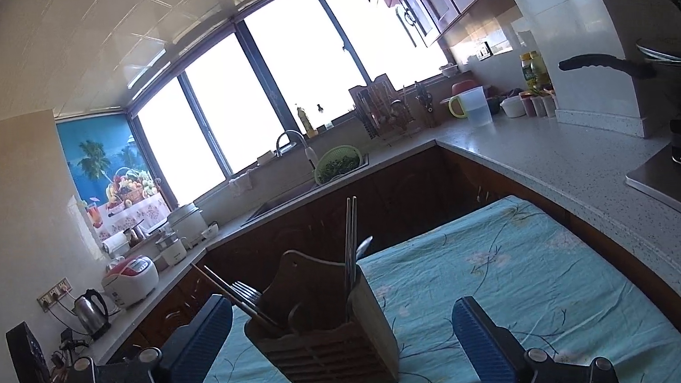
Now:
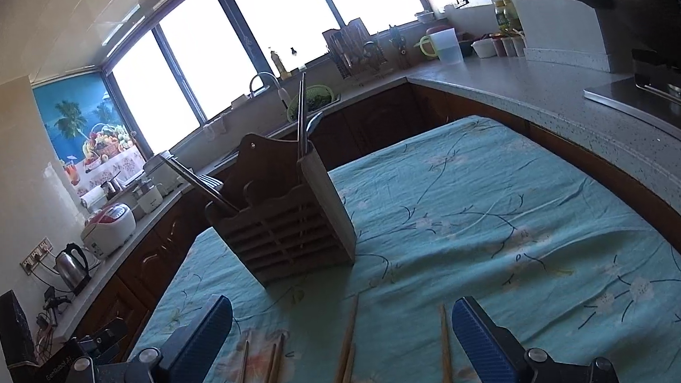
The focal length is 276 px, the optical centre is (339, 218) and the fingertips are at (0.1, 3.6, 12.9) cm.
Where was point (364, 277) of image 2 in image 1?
out of view
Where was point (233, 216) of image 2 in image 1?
[275, 338]
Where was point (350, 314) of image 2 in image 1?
out of view
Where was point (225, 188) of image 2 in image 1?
[263, 299]
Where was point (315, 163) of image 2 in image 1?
[365, 296]
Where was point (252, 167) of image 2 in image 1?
[293, 285]
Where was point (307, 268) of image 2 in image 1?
out of view
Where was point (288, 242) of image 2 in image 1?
[333, 365]
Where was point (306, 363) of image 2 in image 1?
out of view
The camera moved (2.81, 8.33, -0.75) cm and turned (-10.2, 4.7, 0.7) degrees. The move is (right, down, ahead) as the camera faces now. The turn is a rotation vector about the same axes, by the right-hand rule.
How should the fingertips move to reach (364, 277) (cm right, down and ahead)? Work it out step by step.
Match in image 1: out of view, so can't triangulate
Depth ≈ 27.9 cm
Right of the camera = (x - centre x) · depth / focal length = (364 - 339) · 27.9 / 276 = 2.5 cm
Down from the camera = (y - centre y) · depth / focal length = (277 - 218) · 27.9 / 276 = 6.0 cm
Offset = (right, down, depth) - fingertips = (2.5, 6.0, 27.9) - (0.1, 3.6, 12.9) = (2.4, 2.4, 15.0) cm
Is that point where the fingertips would close? no
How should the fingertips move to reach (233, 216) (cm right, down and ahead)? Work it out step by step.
Match in image 1: (275, 338)
Lens distortion: too large to triangulate
Depth ≈ 30.6 cm
Right of the camera ≈ -12.5 cm
Down from the camera ≈ -0.2 cm
Offset = (right, down, depth) - fingertips = (-12.5, -0.2, 30.6) - (0.1, 3.6, 12.9) = (-12.6, -3.8, 17.7) cm
Is that point where the fingertips would close? no
